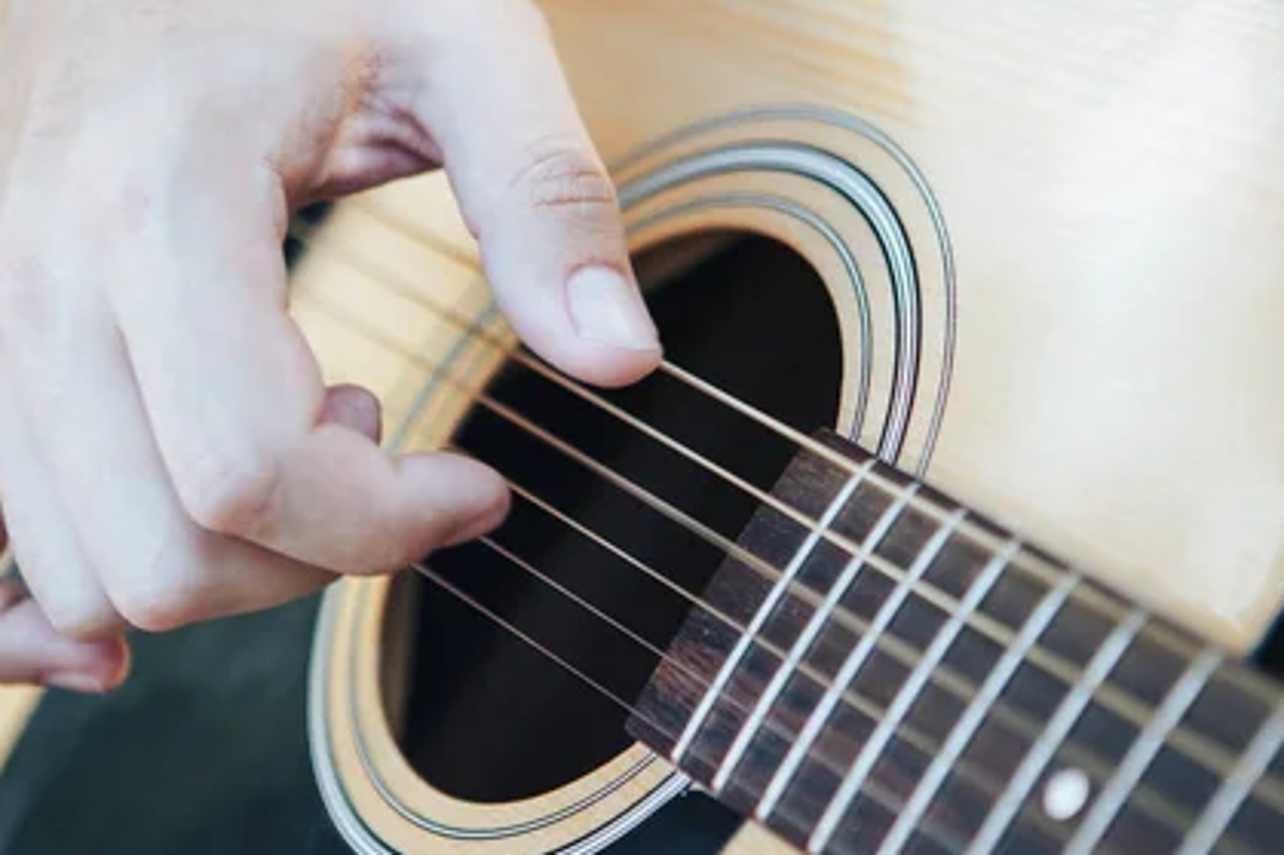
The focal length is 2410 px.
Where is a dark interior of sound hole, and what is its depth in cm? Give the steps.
Pixel: (504, 678)
Endpoints: (430, 782), (792, 255)
Apparent size = √((792 − 430)² + (782 − 255)²) = 639 px
Real size ≈ 9.8 cm
Distance = focal length × real size ÷ apparent size = 2410 × 9.8 ÷ 639 = 37.0 cm
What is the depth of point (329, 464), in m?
0.335
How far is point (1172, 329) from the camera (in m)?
0.327
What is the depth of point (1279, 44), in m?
0.336
